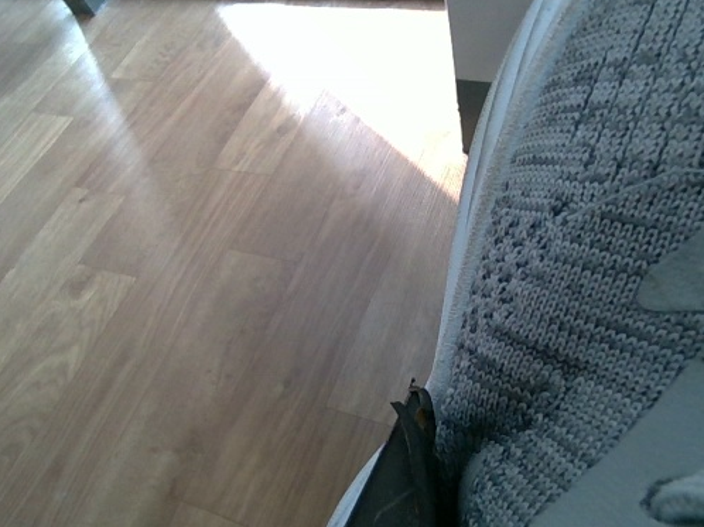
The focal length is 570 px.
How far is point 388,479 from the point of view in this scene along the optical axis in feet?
0.223

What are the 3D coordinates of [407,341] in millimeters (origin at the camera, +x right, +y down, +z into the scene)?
(61, 85, 608)

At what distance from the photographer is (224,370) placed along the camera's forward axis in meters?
0.664

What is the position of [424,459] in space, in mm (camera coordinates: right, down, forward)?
(9, 25, 70)

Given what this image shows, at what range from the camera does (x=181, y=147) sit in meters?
0.925

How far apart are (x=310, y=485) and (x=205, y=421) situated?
0.150 meters

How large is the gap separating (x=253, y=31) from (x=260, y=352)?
0.684 metres

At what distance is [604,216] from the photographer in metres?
0.072

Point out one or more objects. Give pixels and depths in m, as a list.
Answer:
- grey knit sneaker [618, 222]: 0.070 m

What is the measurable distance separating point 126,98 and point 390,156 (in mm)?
568

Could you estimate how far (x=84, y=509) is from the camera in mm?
624

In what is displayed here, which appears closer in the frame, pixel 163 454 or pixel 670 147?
pixel 670 147

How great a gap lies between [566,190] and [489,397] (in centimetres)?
3.1

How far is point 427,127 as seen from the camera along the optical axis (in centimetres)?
78.4

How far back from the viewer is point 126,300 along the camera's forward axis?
0.774 m

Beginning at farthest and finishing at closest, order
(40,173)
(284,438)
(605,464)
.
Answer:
(40,173) > (284,438) > (605,464)

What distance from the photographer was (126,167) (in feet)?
3.084

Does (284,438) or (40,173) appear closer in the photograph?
(284,438)
